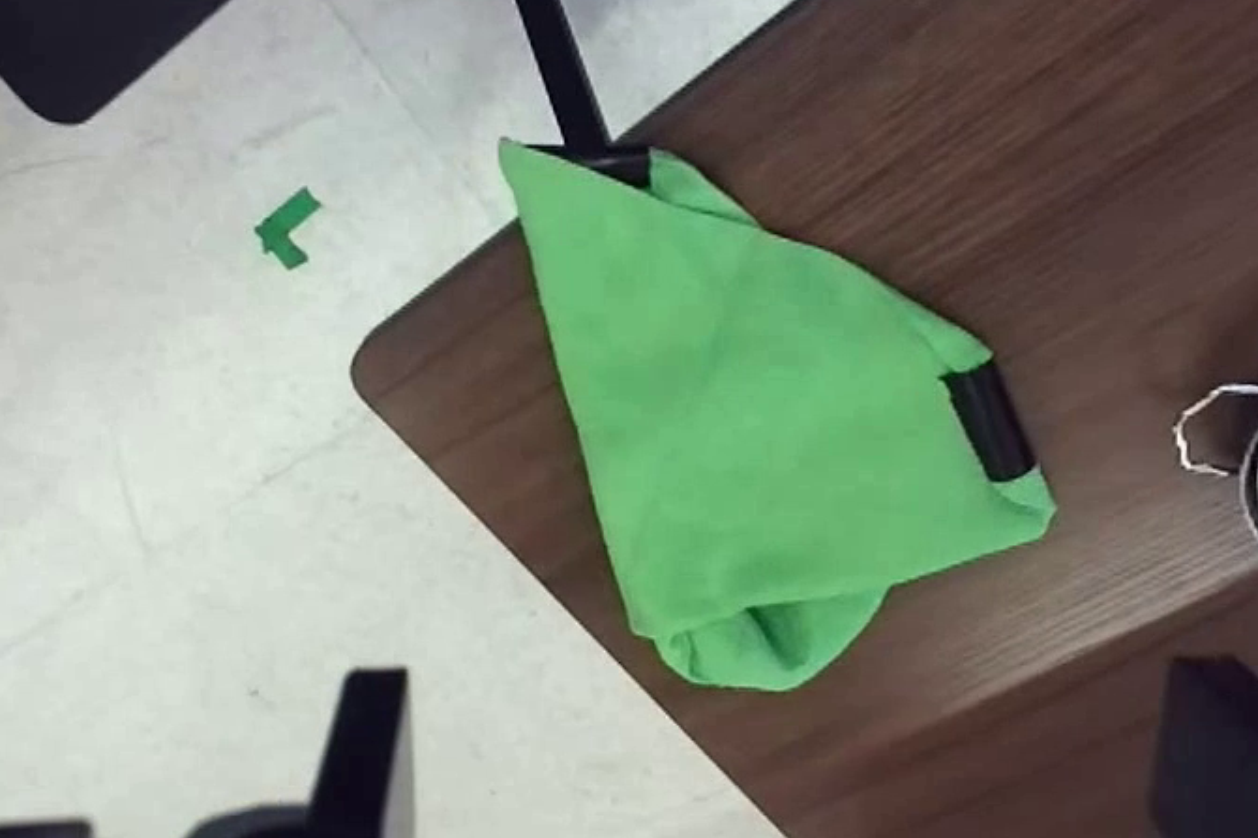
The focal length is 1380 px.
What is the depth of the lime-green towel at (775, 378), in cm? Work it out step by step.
Real size: about 15.1 cm
Edges: (576, 436), (960, 326)
Apparent size = sqrt((960 - 576)^2 + (436 - 326)^2) = 399 px
Depth = focal length * real size / apparent size = 1380 * 15.1 / 399 = 52.2 cm
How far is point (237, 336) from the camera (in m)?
1.419
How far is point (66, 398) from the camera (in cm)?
150.5
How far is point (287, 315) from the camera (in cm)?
139.2
